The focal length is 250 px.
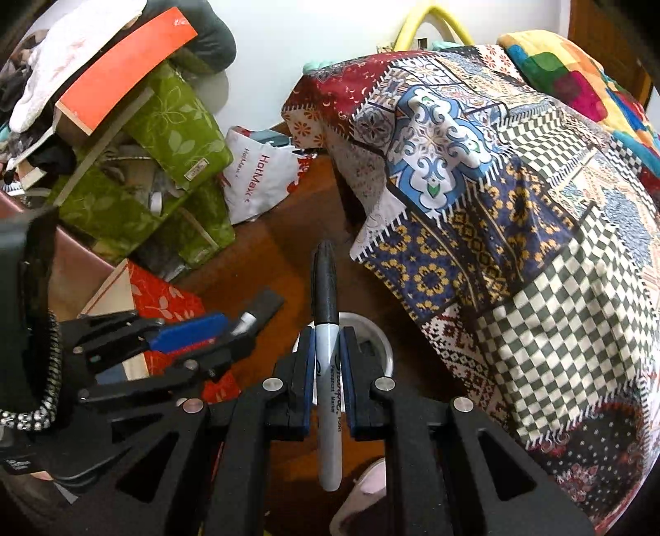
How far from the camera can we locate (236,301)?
29.67 inches

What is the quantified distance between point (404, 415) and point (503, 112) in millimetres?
343

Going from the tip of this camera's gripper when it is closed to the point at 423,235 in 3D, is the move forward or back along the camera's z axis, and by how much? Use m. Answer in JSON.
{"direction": "forward", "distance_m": 0.142}

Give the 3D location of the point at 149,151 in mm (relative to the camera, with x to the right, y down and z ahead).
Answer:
(-342, -242, 376)

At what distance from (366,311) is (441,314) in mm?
362

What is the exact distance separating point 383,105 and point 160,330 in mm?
311

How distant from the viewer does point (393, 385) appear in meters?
0.07

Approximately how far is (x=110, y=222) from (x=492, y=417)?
79.6 centimetres

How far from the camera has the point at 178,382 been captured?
0.314ft

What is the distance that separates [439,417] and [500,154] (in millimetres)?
262

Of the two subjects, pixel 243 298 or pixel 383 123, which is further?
pixel 243 298

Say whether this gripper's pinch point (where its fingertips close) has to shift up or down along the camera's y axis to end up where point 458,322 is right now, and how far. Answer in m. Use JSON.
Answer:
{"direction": "down", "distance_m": 0.025}

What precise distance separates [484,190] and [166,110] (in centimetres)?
51.9

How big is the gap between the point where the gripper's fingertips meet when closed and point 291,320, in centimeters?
57.9

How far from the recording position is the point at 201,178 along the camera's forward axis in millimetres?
493

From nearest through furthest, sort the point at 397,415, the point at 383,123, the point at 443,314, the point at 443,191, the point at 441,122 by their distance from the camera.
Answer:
the point at 397,415, the point at 441,122, the point at 443,191, the point at 383,123, the point at 443,314

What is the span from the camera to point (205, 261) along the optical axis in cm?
82.2

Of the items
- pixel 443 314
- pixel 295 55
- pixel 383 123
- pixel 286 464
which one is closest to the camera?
pixel 383 123

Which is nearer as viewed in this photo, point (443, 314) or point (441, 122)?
point (441, 122)

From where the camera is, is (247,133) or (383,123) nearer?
(383,123)

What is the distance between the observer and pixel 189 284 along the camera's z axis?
2.686 ft

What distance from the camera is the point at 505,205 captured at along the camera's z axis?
20.2 cm

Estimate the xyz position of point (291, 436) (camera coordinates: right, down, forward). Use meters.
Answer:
(-0.009, 0.050, 0.065)

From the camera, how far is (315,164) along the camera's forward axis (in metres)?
0.90

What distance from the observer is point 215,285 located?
0.79 metres

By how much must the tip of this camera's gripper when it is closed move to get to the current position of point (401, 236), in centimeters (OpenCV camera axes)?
(9.2, -7.9, 15.6)

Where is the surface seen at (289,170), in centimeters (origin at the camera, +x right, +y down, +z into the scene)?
(-11.0, -34.1, 79.4)
